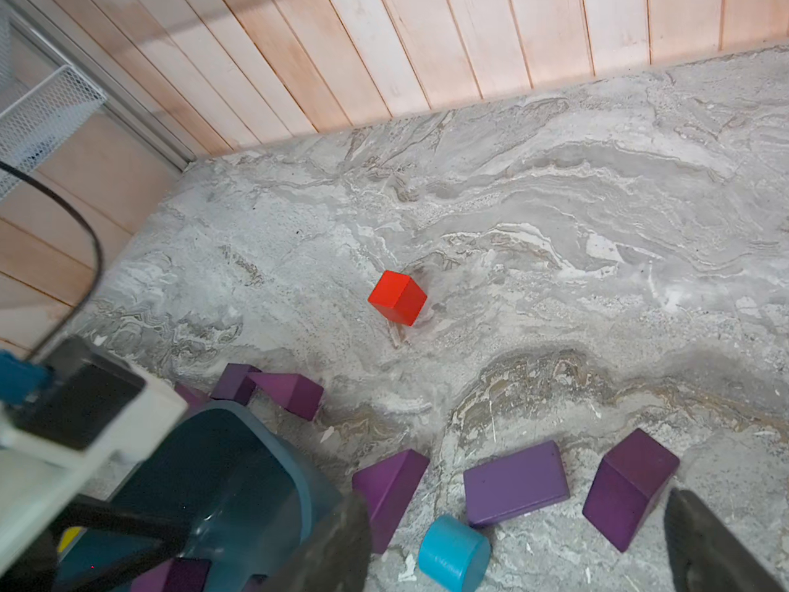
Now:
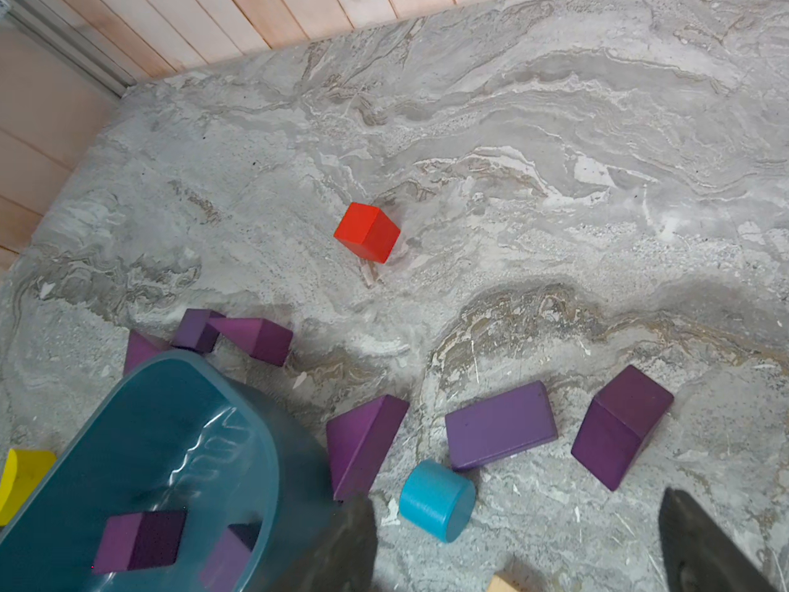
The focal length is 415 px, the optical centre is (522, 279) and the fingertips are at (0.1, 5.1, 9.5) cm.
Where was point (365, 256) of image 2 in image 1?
[394, 318]
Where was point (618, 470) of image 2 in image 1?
[627, 531]
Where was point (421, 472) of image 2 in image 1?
[439, 526]
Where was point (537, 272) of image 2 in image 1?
[551, 338]
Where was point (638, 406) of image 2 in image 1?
[645, 467]
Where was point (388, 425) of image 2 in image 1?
[409, 480]
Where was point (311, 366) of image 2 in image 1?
[338, 421]
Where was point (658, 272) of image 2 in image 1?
[663, 341]
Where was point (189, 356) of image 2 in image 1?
[235, 406]
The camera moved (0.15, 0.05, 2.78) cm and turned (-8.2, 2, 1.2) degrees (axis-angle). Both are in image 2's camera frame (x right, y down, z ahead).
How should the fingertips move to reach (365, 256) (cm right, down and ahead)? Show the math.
In image 1: (394, 318)
Lens distortion: small
With the camera's turn undone = (394, 318) rotated by (8.2, -2, -1.2) degrees = (379, 261)
Disparity in x = 379 − 365 = 14 px
Pixels from centre = 379 − 522 = -143 px
Depth = (focal length × move right − pixels from centre × move ahead) / disparity = (415 × 0.15 − (-143) × 2.78) / 14 = (62.25 − (-397.54)) / 14 = 459.79 / 14 = 32.8 cm
Right of the camera = (x − centre x) × depth / focal length = (365 − 522) × 32.8 / 415 = -12.4 cm
Down from the camera = (y − centre y) × depth / focal length = (256 − 279) × 32.8 / 415 = -1.8 cm
Offset = (right, down, depth) − fingertips = (-12.4, -1.8, 32.8) − (0.1, 5.1, 9.5) = (-12.5, -6.9, 23.3) cm
Is that point where the fingertips would close? no
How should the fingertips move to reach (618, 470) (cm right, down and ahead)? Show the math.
In image 1: (627, 531)
Lens distortion: small, but non-square pixels can throw off triangulation
Estimated depth ≈ 20.9 cm
Right of the camera ≈ 4.9 cm
Down from the camera ≈ 9.0 cm
Offset = (right, down, depth) − fingertips = (4.9, 9.0, 20.9) − (0.1, 5.1, 9.5) = (4.8, 3.9, 11.4) cm
Is that point where the fingertips would close? no
